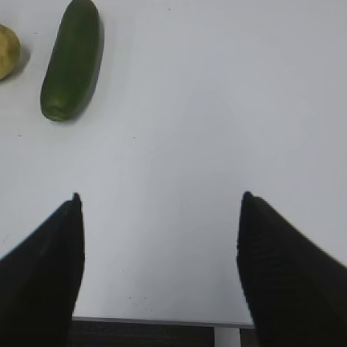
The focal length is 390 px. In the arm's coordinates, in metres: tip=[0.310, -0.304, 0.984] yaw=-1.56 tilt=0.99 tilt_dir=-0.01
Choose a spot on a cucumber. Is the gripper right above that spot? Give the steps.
Cucumber: pixel (71, 57)
Going straight down, the gripper lands at: (145, 322)
Gap right in the picture ≈ -0.080 m
Gap up in the picture ≈ 0.244 m
Picture right, in the arm's axes = (cos(yaw), sin(yaw)) = (cos(-1.56), sin(-1.56)) = (0.011, -1.000)
Picture up, in the arm's axes = (-sin(yaw), cos(yaw)) = (1.000, 0.011)
Move = gap right × picture right + gap up × picture up = -0.080 × (0.011, -1.000) + 0.244 × (1.000, 0.011) = (0.243, 0.083) m
Goal = tip + move = (0.310, -0.304) + (0.243, 0.083) = (0.553, -0.221) m
Length of the move = √(0.243² + 0.083²) = 0.257 m
Lined up (within 0.02 m)? 0.257 ≥ 0.02, so no
